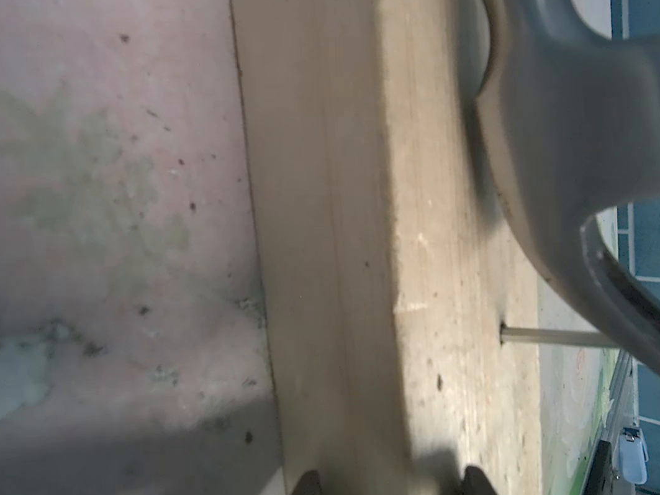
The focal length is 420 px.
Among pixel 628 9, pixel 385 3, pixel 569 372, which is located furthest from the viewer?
pixel 628 9

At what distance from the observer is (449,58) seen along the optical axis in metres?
0.082

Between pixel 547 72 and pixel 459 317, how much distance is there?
0.164 ft

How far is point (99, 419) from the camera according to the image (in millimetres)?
80

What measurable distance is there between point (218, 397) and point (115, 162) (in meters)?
0.049

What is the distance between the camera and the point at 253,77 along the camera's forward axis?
0.304ft

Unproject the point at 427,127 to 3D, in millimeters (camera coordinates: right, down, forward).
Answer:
(19, -21, 77)

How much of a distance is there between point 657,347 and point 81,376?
0.378 feet

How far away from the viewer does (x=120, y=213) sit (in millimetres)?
81

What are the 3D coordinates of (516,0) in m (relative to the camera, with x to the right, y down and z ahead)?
(0.035, -0.044, 0.074)

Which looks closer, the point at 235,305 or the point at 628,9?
the point at 235,305

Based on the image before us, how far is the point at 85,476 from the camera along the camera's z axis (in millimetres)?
79

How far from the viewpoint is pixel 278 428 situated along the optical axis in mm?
106

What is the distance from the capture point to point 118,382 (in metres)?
0.082

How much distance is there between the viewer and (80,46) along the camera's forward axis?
7.6 cm

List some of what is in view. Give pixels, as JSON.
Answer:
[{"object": "thin grey nail", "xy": [548, 336]}]

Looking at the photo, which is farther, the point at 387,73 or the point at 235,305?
the point at 235,305

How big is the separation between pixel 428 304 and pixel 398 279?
1.1 centimetres
